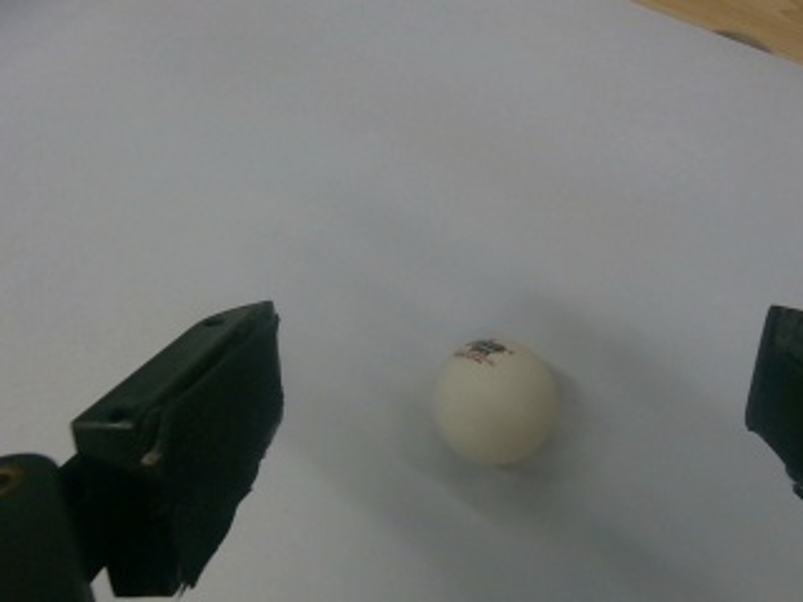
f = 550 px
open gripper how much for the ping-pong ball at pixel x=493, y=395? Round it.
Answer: around 4 cm
